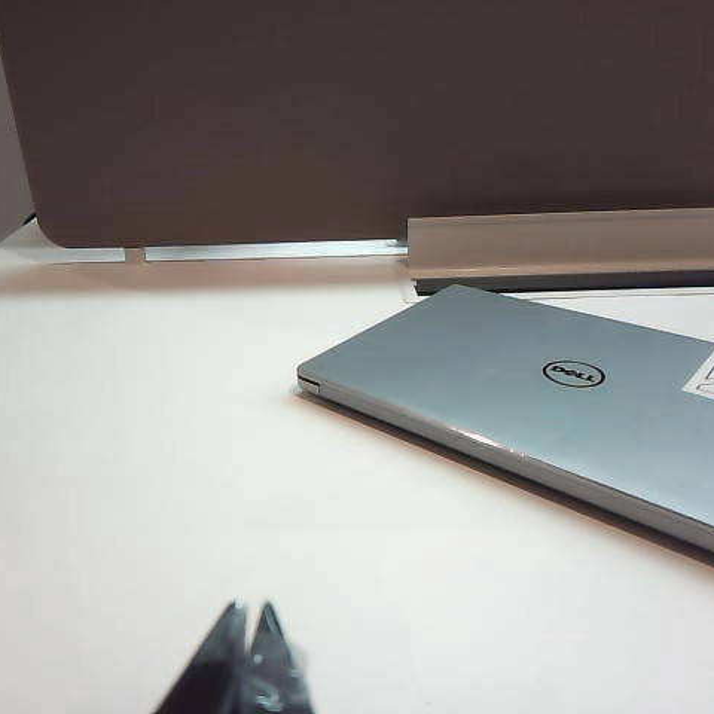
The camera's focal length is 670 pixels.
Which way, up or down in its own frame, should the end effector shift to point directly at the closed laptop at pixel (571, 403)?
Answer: down
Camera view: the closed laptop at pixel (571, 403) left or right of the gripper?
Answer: right
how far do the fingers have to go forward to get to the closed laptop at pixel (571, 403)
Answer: 30.4 centimeters
